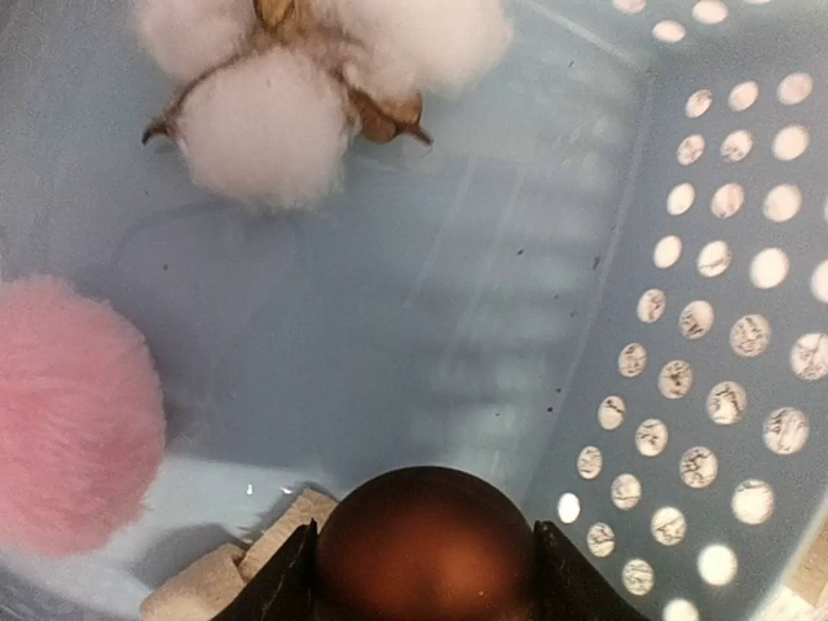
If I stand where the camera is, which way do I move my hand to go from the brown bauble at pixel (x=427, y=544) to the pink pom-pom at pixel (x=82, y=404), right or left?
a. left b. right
a
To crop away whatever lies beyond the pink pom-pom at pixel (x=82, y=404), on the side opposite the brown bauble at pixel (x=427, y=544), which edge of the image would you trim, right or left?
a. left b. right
a
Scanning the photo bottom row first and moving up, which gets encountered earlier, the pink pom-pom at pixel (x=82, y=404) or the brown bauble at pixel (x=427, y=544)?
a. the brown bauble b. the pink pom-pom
a
